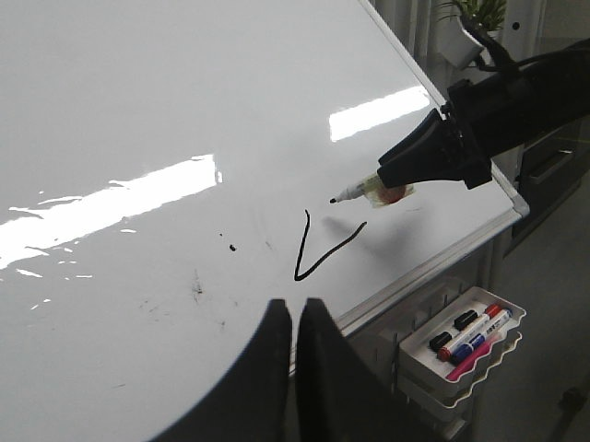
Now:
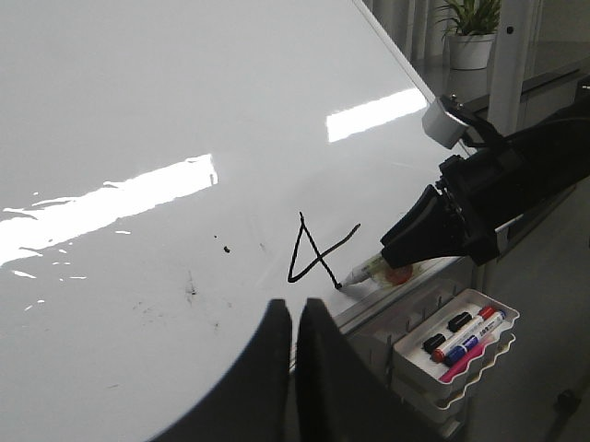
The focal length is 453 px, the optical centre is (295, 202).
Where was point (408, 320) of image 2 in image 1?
[414, 319]
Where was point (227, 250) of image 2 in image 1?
[232, 248]
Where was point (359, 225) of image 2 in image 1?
[364, 223]
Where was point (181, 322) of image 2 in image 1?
[187, 321]
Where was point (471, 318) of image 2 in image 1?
[477, 316]
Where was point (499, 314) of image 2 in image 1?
[505, 312]
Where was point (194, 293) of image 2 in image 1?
[200, 291]
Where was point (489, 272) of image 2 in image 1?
[494, 270]
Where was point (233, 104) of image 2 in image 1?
[238, 102]
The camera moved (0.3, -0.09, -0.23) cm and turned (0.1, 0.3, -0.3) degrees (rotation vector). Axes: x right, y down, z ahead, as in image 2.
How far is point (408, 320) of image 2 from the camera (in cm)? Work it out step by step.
Match in image 1: (414, 319)
Lens distortion: small
Without the rotation = (414, 319) rotated by (-0.1, -0.3, 0.3) degrees = (411, 320)
Shift in x = 411 − 408 = 3 px, too small to triangulate
Depth ≈ 62.7 cm
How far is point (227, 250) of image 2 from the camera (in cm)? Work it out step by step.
Match in image 1: (232, 248)
Lens distortion: small
Without the rotation = (232, 248) rotated by (-0.1, -0.3, 0.3) degrees = (229, 248)
Shift in x = 229 − 227 = 2 px, too small to triangulate
Depth ≈ 41.8 cm
